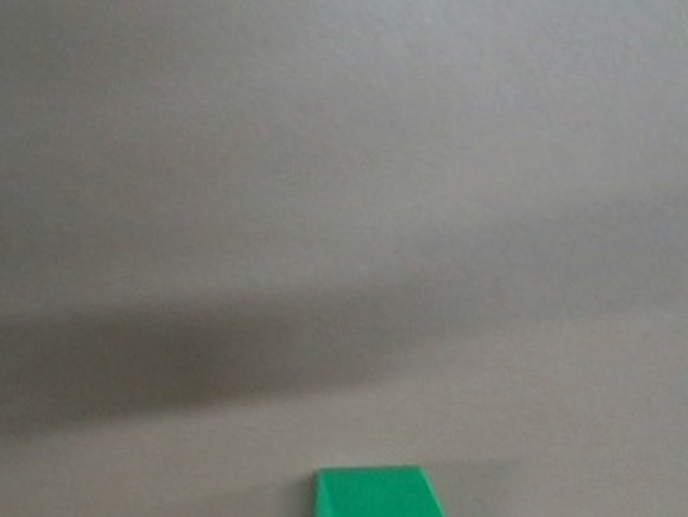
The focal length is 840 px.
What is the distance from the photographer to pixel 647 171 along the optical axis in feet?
0.832

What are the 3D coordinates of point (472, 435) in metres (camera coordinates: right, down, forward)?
(0.042, 0.058, 0.275)

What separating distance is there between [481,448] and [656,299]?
7.3 centimetres

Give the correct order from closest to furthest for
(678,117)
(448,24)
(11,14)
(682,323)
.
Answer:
(11,14), (448,24), (678,117), (682,323)

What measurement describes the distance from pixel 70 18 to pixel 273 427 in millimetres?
134

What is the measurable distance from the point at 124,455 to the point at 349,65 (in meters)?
0.136

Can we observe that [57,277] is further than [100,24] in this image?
Yes

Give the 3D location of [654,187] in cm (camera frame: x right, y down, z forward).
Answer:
(9.3, -2.2, 25.6)

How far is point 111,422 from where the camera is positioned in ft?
0.825

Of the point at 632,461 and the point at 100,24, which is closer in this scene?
the point at 100,24

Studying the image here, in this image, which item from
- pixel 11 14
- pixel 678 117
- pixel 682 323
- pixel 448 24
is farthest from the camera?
pixel 682 323

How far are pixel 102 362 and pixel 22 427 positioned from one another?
3.2 centimetres

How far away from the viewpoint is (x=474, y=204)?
24.8 centimetres

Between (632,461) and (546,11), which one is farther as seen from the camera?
(632,461)

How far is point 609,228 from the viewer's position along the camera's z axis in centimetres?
25.7

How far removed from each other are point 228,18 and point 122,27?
0.091 ft

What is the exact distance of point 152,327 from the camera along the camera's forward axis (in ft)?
0.800

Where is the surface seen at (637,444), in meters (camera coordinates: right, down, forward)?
(0.099, 0.063, 0.287)

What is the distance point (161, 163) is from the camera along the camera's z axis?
8.97 inches

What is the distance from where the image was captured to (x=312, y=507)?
0.897 ft

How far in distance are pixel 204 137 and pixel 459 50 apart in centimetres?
7.4

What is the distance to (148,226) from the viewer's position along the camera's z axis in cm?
23.3

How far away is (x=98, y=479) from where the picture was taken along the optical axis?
0.843 feet
